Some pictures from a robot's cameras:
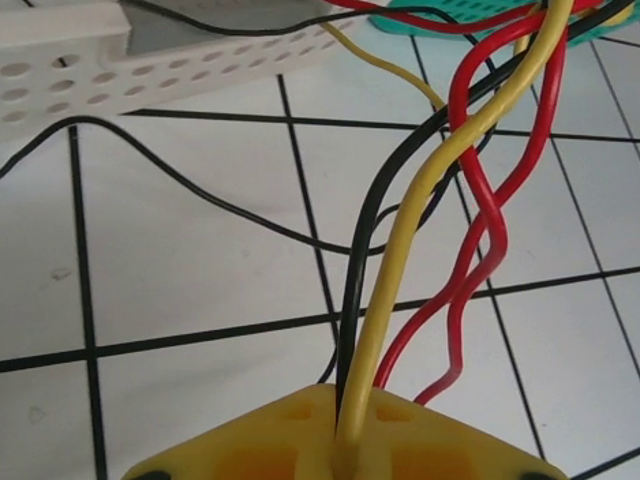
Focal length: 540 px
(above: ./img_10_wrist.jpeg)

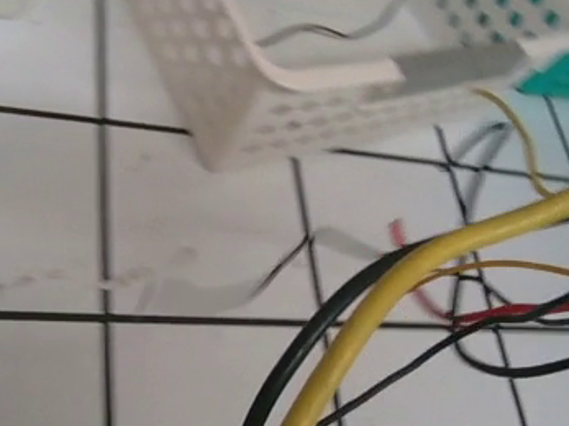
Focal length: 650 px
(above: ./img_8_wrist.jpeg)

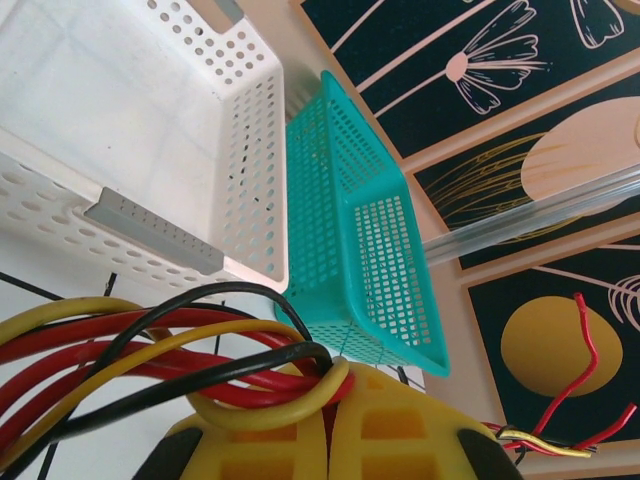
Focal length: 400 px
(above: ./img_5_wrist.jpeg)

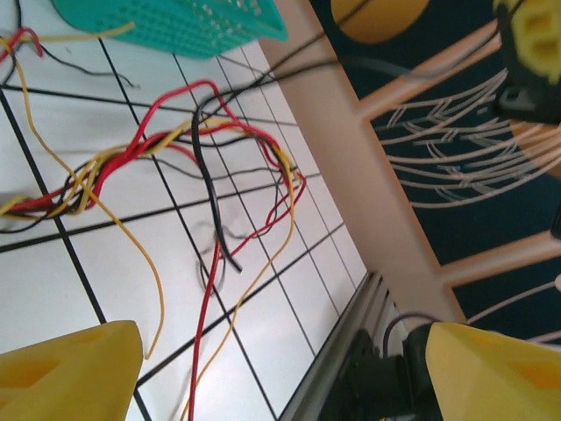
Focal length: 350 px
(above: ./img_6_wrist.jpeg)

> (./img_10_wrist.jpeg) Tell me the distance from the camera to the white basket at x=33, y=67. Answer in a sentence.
The depth at the white basket at x=33, y=67 is 164 mm.
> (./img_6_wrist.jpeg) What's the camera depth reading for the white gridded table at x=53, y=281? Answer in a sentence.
From where the picture was taken, the white gridded table at x=53, y=281 is about 191 mm away.
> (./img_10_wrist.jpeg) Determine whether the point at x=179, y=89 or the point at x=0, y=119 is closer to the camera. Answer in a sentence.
The nearer to the camera, of the point at x=179, y=89 and the point at x=0, y=119, is the point at x=0, y=119.
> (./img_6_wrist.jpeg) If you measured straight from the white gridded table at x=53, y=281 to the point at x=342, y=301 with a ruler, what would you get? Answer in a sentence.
The actual distance between the white gridded table at x=53, y=281 and the point at x=342, y=301 is close to 385 mm.
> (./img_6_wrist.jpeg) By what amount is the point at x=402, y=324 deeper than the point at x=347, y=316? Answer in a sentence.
The additional distance from the camera to the point at x=402, y=324, beyond the point at x=347, y=316, is 198 mm.
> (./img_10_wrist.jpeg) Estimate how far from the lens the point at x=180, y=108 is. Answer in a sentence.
In camera coordinates, the point at x=180, y=108 has a depth of 243 mm.
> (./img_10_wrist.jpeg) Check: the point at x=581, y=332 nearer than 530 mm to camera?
yes
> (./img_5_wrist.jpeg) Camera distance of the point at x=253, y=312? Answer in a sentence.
The distance between the lens and the point at x=253, y=312 is 377 mm.
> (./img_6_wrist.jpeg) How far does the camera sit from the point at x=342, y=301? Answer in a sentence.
The point at x=342, y=301 lies at roughly 497 mm from the camera.
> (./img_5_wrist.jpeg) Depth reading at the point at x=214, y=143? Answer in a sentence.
The camera is separated from the point at x=214, y=143 by 414 mm.
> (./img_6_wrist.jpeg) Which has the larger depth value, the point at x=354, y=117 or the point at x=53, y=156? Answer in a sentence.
Seen from the camera, of the point at x=354, y=117 and the point at x=53, y=156 the further one is the point at x=354, y=117.
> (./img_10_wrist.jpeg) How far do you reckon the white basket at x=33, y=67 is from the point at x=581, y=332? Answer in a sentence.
In the real scene, the white basket at x=33, y=67 and the point at x=581, y=332 are separated by 302 mm, point to point.
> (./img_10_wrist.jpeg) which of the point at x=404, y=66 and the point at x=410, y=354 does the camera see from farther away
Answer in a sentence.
Of the two, the point at x=404, y=66 and the point at x=410, y=354, the farther is the point at x=404, y=66.
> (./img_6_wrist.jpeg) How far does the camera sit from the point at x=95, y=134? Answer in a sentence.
Looking through the camera, the point at x=95, y=134 is about 256 mm away.
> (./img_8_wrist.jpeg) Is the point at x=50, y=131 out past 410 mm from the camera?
no
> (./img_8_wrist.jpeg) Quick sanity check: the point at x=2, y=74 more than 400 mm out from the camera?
no
